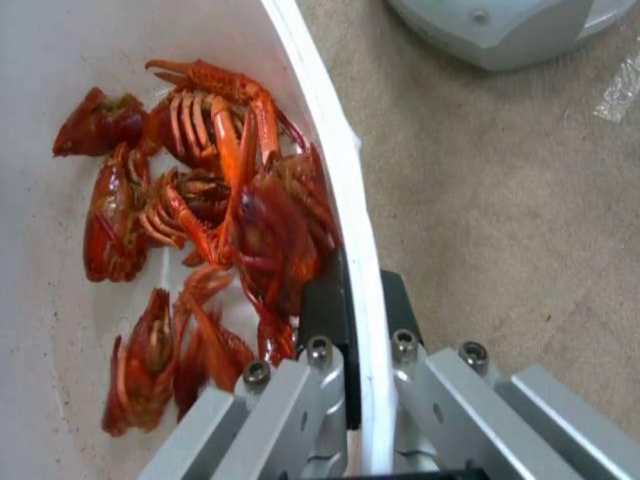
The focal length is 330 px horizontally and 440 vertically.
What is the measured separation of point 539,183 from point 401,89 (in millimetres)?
321

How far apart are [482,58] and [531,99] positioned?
0.421 ft

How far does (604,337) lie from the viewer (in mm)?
602

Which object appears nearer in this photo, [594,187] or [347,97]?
[594,187]

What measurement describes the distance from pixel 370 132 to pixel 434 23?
21.7 cm

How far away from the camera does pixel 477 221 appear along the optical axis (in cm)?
68.2

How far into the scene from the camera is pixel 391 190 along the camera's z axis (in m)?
0.747

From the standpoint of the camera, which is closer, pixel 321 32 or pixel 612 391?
pixel 612 391

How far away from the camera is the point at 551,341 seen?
0.631 m

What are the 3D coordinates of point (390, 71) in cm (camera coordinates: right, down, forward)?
(16.2, -29.5, 75.2)

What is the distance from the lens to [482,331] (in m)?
0.674

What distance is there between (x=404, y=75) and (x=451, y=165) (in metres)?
0.190

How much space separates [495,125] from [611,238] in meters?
0.259

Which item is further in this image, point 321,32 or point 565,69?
point 321,32

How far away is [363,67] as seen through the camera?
77.4 cm

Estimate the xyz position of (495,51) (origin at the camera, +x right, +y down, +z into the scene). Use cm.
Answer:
(31.6, -25.8, 58.6)

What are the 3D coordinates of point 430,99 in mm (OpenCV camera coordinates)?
(244, -237, 720)

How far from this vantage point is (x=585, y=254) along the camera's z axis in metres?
0.613

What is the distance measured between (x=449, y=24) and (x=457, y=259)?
34.6 cm

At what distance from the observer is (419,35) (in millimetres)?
730

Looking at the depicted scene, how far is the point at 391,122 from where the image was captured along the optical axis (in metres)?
0.750
